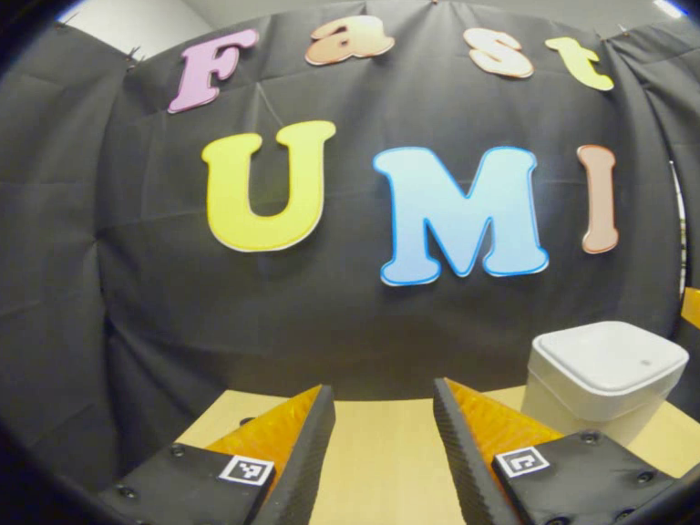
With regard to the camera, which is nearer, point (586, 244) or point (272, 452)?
point (272, 452)

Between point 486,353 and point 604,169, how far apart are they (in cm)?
63.0

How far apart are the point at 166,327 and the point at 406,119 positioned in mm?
911

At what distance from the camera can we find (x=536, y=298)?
1.926 feet

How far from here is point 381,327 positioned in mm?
663

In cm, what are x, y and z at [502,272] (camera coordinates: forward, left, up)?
(58.7, -33.9, -2.8)

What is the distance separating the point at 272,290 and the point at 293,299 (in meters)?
0.056

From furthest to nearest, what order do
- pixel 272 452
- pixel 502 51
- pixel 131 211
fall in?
pixel 131 211 → pixel 502 51 → pixel 272 452

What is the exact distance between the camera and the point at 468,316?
637 mm

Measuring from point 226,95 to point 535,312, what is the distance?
1050mm

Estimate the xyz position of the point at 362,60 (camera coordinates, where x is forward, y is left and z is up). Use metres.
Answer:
(0.589, -0.017, 0.596)

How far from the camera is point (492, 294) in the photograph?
2.031 feet

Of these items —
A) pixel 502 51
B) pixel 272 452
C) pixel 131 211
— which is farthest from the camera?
pixel 131 211

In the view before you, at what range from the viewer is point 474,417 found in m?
0.100

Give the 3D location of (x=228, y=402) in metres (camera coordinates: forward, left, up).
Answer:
(0.754, 0.386, -0.489)

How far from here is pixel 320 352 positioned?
68.5 centimetres

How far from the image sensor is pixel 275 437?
3.78 inches

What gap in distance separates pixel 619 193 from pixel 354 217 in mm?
710

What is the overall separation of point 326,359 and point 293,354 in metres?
0.084

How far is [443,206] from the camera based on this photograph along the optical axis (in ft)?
1.991

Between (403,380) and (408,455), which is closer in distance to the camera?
(408,455)

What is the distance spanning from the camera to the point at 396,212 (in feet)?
2.039

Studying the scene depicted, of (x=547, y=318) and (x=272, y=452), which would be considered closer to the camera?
(x=272, y=452)
